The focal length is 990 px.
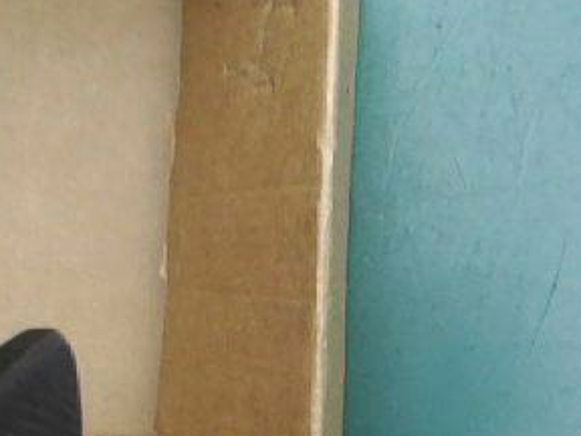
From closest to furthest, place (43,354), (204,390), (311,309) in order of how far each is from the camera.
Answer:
(43,354) → (311,309) → (204,390)

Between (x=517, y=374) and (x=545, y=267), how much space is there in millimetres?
39

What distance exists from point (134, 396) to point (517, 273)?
14.2cm

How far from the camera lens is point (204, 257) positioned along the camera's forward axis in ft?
1.071

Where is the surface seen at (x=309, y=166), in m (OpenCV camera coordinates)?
(0.005, -0.014, 0.269)

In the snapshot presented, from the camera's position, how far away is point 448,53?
0.367 meters

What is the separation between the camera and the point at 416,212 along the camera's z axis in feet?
1.189

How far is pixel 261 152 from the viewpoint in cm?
29.6

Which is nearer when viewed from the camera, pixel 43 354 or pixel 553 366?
pixel 43 354

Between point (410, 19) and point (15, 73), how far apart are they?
0.490 ft

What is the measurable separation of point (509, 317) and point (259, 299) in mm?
109

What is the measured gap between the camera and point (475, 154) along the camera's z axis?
0.362 meters

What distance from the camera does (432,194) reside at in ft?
1.189

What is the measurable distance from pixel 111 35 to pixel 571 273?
0.631 feet

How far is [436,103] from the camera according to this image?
1.201 ft

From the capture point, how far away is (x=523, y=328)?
0.353 m

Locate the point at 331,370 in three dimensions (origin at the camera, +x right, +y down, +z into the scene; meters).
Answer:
(0.012, 0.042, 0.279)

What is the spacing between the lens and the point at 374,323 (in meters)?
0.360

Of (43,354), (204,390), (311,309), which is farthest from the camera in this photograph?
(204,390)

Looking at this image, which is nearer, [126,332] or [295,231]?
[295,231]

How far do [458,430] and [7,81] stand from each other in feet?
0.686

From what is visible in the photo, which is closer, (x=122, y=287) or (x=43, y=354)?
(x=43, y=354)

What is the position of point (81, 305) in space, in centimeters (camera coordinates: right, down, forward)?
(-7.4, 3.1, 37.1)
